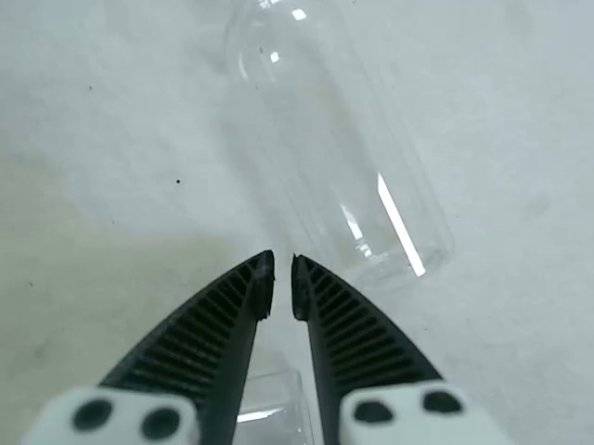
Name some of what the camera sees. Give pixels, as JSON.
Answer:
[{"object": "topless clear bottle", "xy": [343, 148]}]

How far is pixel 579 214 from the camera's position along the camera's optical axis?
0.544 ft

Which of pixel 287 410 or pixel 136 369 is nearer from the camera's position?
pixel 136 369

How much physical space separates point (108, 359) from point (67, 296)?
27 millimetres

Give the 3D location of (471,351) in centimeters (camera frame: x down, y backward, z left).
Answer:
(5.1, -16.7, -6.6)

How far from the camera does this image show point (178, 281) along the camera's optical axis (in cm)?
15.5

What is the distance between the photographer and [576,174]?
6.45 inches

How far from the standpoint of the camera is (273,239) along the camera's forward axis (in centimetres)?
15.6

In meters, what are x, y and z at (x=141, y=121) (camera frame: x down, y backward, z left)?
(-0.036, -0.149, 0.058)

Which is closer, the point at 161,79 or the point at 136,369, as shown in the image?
the point at 136,369

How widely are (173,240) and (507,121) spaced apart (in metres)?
0.133

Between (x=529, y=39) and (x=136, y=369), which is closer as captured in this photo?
(x=136, y=369)

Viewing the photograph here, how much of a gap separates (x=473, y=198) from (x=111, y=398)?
0.137 meters

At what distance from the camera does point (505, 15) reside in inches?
6.16

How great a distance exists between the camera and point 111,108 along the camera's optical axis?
148 millimetres

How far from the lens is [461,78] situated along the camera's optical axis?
157 millimetres

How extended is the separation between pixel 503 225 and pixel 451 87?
56 mm

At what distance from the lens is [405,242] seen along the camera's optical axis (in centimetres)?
15.9
